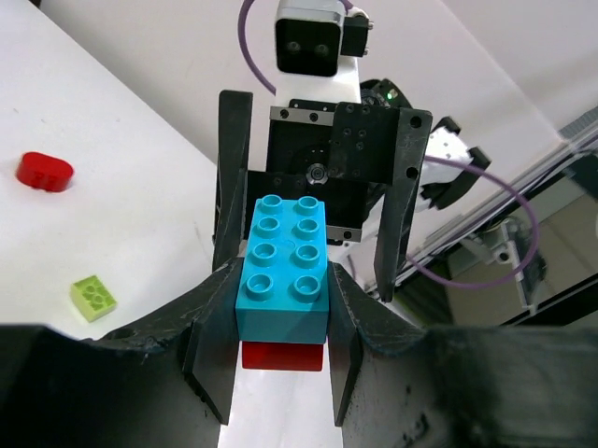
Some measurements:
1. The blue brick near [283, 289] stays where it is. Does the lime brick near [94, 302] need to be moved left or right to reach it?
right
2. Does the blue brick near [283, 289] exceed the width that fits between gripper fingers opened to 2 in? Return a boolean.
false
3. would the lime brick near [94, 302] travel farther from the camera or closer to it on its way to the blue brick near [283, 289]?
closer
